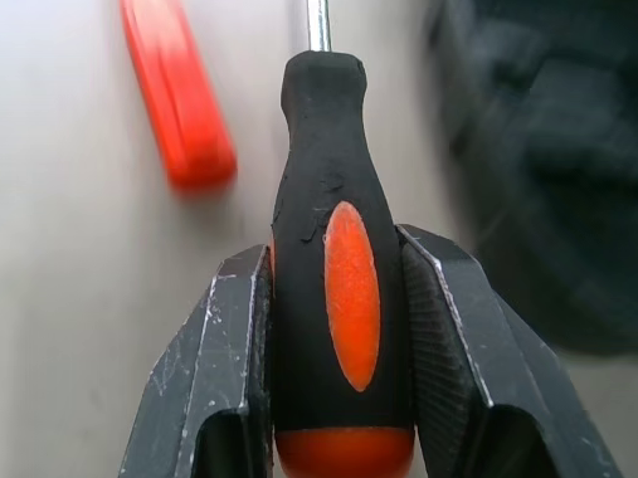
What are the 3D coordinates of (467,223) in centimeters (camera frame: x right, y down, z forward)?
(3.9, -0.4, 13.3)

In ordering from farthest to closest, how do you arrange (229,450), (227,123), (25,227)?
(227,123)
(25,227)
(229,450)

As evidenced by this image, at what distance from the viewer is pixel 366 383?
0.073 metres

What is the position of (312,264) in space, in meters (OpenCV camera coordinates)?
(-0.001, 0.004, 0.081)

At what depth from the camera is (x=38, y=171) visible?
0.379 feet

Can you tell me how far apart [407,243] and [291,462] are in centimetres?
4.0

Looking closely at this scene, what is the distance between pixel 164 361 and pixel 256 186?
7.0 cm

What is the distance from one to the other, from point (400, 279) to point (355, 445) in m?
0.027

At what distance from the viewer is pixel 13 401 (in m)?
0.093

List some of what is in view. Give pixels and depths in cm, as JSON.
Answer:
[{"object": "black-and-orange screwdriver", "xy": [340, 303], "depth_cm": 7.7}]

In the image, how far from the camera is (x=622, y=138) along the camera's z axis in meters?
0.150

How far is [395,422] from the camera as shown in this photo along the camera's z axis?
0.239 feet

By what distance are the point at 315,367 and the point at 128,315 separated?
5.2 cm

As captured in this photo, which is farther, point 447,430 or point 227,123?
point 227,123

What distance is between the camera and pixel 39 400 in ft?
0.310

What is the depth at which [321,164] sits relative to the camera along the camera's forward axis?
0.092 metres

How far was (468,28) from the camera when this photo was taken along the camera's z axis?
0.137m

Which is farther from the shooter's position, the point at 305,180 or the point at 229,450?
the point at 305,180
